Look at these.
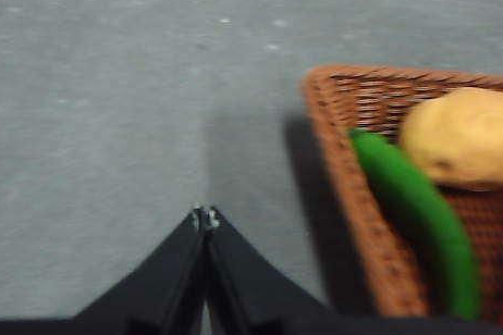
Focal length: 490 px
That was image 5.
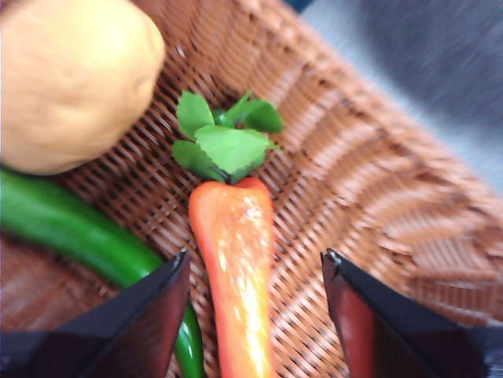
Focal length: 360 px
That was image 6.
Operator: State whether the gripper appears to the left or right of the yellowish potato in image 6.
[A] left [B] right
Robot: B
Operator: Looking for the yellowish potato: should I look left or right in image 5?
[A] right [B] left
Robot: A
